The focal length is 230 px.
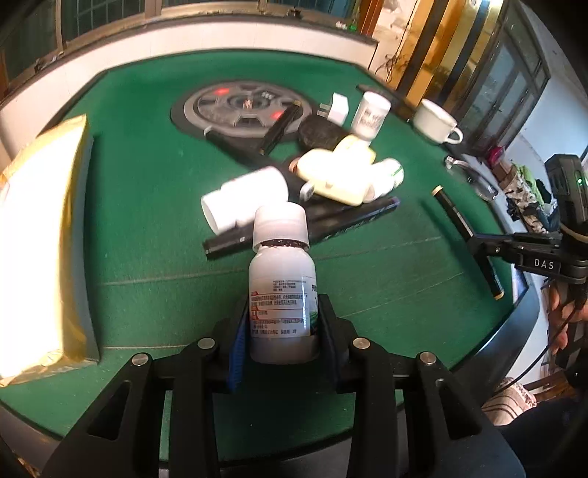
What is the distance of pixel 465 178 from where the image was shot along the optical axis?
0.312 m

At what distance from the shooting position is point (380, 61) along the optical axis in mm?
1094

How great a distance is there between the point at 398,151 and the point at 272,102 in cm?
20.5

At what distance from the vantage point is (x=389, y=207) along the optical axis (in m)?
0.207

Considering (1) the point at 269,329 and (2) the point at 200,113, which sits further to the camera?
(2) the point at 200,113

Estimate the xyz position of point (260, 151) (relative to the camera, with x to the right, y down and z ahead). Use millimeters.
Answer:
(-23, -91, 215)

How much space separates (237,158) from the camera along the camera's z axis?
0.699 feet

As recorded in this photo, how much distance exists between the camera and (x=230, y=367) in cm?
6.9

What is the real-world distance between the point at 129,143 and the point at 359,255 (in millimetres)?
288

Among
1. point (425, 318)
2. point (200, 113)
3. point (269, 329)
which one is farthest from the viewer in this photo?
point (200, 113)

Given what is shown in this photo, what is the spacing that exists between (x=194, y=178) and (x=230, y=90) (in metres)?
0.219

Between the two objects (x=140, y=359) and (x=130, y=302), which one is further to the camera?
(x=130, y=302)

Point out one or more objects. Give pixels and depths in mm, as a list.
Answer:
- white pill bottle (281, 291): 96 mm

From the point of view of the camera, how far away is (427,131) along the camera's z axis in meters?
0.329

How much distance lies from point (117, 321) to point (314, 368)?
0.461 ft

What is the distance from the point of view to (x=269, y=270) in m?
0.101

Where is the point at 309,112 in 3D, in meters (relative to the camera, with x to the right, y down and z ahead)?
(0.040, -0.193, 0.297)

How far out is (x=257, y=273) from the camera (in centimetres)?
10.4
